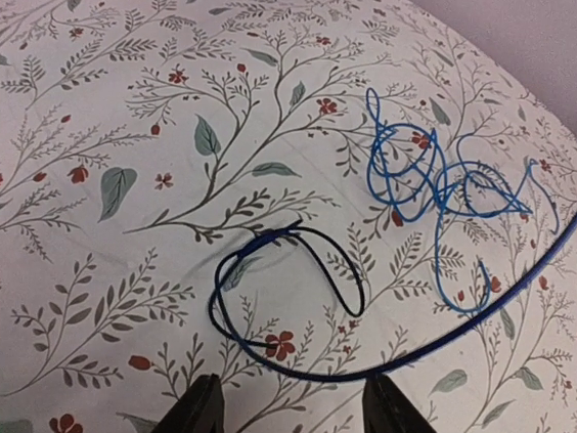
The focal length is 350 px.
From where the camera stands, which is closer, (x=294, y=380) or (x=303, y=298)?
(x=294, y=380)

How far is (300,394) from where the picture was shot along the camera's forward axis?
0.460 feet

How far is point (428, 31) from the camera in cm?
35.6

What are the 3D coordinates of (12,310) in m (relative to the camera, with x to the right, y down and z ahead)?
(-0.129, 0.044, 0.124)

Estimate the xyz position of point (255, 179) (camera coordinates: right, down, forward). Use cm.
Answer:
(-1.8, -2.0, 19.1)

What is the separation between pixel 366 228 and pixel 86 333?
15.3 centimetres

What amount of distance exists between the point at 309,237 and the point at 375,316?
53 millimetres

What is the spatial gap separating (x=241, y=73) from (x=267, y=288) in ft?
0.51

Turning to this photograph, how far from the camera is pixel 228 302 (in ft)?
0.51

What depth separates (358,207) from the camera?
7.78 inches

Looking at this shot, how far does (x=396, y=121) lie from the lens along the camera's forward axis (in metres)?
0.25

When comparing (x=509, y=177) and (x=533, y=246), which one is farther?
(x=509, y=177)

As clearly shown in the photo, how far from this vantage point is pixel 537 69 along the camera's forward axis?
376 mm

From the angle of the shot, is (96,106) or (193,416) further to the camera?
(96,106)

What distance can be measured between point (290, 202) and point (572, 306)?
233mm

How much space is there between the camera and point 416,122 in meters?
0.25

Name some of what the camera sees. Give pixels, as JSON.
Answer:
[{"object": "thin dark cable", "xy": [218, 296]}]

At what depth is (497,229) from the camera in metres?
0.22
